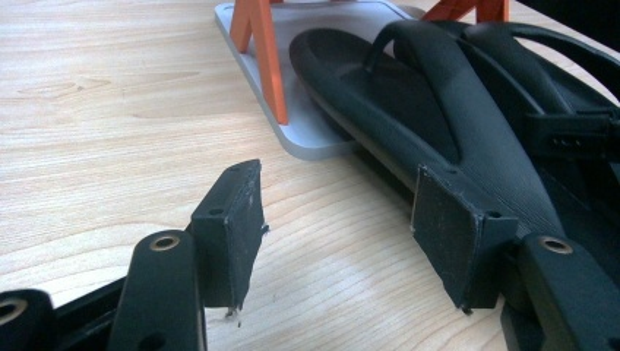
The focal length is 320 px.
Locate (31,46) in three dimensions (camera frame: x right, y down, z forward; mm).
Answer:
(-253, -118, 286)

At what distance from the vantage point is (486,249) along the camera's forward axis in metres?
0.07

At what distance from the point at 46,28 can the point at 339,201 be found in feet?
1.11

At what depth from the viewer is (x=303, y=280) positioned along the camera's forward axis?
0.17 meters

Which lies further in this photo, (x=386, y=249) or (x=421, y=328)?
(x=386, y=249)

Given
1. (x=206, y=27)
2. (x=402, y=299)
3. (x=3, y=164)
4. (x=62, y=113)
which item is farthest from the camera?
(x=206, y=27)

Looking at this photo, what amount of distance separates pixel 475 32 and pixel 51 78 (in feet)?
1.08

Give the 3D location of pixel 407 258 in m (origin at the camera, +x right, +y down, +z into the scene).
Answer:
(0.056, 0.048, 0.183)

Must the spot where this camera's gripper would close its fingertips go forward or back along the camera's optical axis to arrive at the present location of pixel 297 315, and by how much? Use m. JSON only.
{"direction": "forward", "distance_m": 0.041}

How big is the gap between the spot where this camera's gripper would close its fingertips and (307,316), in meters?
0.07

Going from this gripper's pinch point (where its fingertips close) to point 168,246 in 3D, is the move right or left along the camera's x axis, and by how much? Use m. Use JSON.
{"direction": "left", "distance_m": 0.040}

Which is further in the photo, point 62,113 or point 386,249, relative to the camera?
point 62,113

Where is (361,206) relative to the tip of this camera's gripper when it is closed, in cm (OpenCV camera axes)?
(2.4, 1.3, 9.2)

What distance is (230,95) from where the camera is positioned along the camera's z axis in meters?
0.27

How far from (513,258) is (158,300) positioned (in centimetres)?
7.5

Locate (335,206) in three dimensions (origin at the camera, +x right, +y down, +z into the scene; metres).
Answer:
(0.016, 0.020, 0.203)

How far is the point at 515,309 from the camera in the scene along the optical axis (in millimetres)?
70

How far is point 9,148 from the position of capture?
204mm

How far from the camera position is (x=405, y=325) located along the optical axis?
0.517ft

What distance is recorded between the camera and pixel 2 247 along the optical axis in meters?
0.16

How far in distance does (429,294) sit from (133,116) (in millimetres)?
235

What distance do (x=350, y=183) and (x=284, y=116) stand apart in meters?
0.07

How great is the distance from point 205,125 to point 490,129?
18.9 cm

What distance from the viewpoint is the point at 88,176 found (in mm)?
196

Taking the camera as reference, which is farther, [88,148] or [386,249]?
[88,148]

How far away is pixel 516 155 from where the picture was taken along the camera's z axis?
139mm

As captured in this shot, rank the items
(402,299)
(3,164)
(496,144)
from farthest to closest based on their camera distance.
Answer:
(3,164), (402,299), (496,144)
